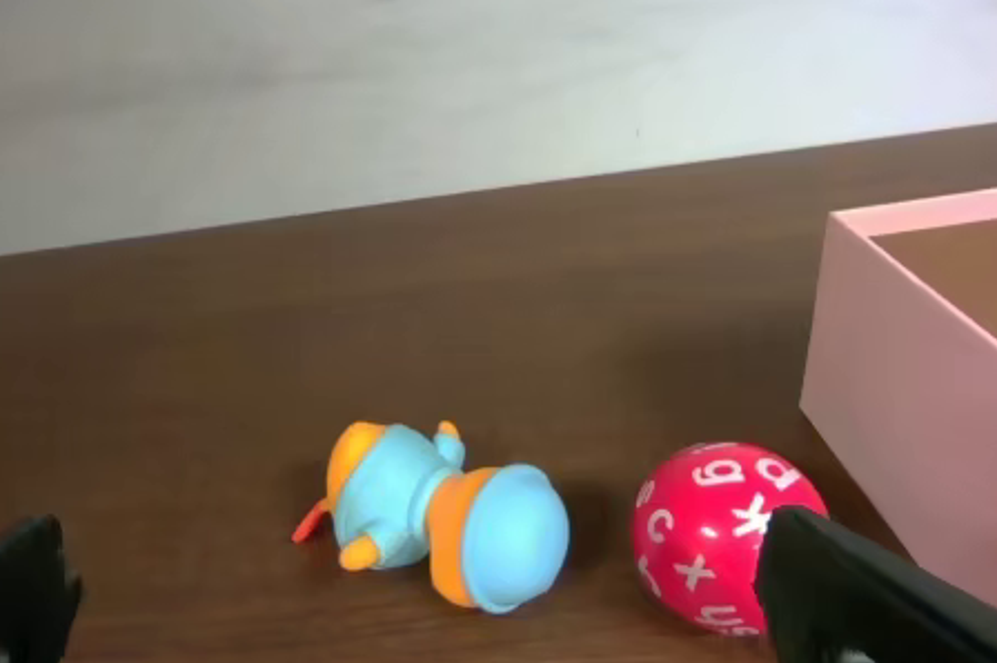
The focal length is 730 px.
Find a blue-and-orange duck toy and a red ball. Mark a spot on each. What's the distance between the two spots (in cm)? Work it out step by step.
Blue-and-orange duck toy: pixel (481, 517), depth ≈ 25.4 cm
Red ball: pixel (711, 495), depth ≈ 23.8 cm
Offset in the image plane ≈ 7.6 cm
Depth offset = 25.4 - 23.8 = 1.6 cm
Straight-line distance = sqrt(offset in the image plane^2 + depth offset^2) = sqrt(7.6^2 + 1.6^2) = 7.8 cm
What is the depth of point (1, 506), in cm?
36.6
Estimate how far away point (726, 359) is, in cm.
37.8
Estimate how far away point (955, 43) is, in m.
0.55
